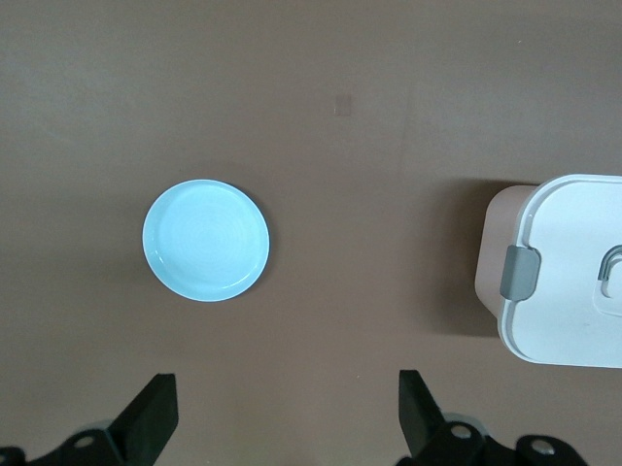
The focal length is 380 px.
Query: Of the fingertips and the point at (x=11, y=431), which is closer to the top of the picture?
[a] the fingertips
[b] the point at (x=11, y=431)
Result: a
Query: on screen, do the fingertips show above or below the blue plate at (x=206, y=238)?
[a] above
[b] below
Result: b
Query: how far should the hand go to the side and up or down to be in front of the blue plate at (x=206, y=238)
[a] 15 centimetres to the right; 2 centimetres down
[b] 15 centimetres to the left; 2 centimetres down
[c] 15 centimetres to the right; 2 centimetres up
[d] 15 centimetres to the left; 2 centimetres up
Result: d
